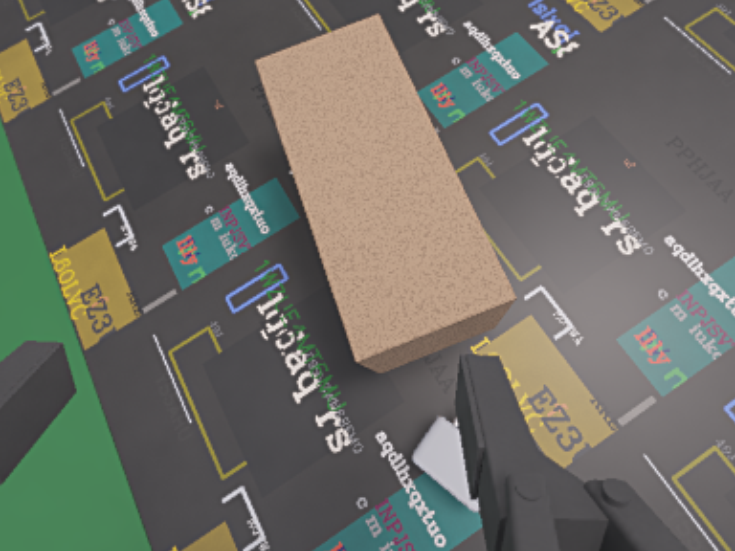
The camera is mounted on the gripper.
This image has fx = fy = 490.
After a 20 cm push forward along its pointing axis, is the end effector still shy of the box at (381, 198)? no
Wrist camera view: which way, up or down, to aim the gripper at the charger at (445, 460)? down
In gripper coordinates, how is the point at (182, 463) offset from the fingertips? Report lengths in centimetres. left: 7.7 / down: 13.8 / forward: 8.6
Shift the hand to face the box at (381, 198): how much over and up or down? Report lengths in centimetres. right: 2.8 / up: 1.0
Quick one: is the charger at (445, 460) leftward of the tool tip? no
How far should I advance the hand so its fingertips are level with the charger at (445, 460)? Report lengths in centimetres. Just the number. 6.6
